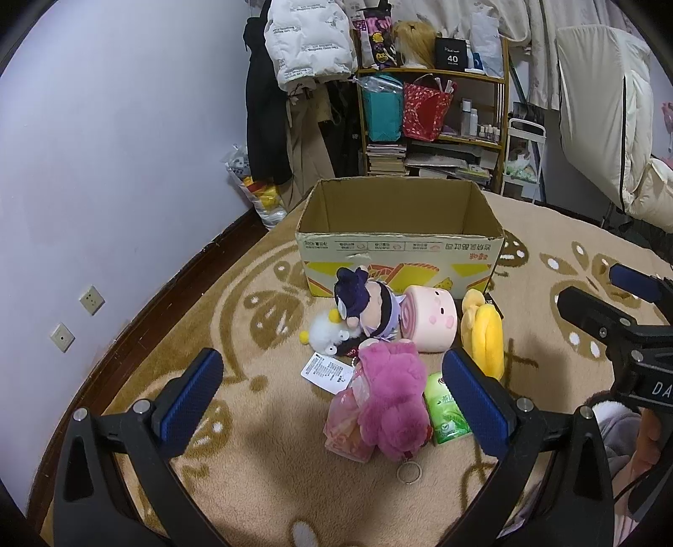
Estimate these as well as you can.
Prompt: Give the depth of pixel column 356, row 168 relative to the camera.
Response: The range from the camera to pixel column 356, row 168 is 49.9 inches.

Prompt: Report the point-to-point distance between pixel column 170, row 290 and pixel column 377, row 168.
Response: Pixel column 170, row 290 and pixel column 377, row 168 are 45.1 inches apart.

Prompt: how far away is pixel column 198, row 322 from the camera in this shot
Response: In this image, the depth of pixel column 198, row 322 is roughly 14.2 inches.

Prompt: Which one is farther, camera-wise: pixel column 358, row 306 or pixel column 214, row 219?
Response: Between pixel column 358, row 306 and pixel column 214, row 219, the object deeper in the scene is pixel column 214, row 219.

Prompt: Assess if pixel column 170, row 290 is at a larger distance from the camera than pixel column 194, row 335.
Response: Yes.

